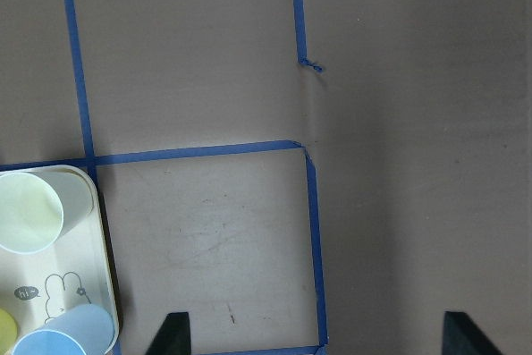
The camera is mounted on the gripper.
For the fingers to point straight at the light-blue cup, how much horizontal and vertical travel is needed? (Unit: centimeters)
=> 26.2 to the left and 17.4 down
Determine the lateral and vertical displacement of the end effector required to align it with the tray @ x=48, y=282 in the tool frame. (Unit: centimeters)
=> 28.9 to the left and 10.4 down
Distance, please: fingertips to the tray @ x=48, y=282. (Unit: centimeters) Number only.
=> 43.0
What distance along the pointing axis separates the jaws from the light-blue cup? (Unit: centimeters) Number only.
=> 27.4
